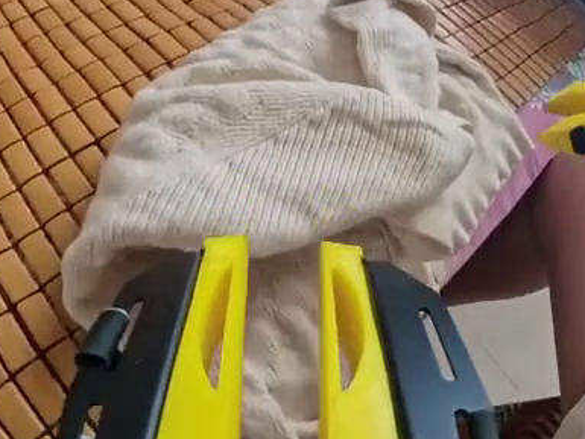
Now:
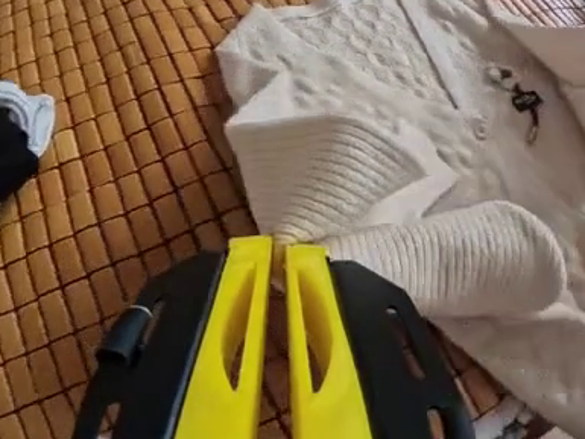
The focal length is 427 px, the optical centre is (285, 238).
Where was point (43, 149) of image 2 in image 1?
out of view
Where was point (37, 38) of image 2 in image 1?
out of view
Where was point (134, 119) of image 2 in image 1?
out of view
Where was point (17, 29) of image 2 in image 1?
out of view
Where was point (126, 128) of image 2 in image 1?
out of view
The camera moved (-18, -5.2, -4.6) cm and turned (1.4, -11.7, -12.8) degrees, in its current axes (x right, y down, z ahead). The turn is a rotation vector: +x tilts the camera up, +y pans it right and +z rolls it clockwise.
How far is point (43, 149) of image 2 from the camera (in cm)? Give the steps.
Match in image 1: out of view, so can't triangulate
Depth ≈ 37.9 cm
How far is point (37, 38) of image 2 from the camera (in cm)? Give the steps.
Match in image 1: out of view, so can't triangulate
Depth ≈ 44.9 cm
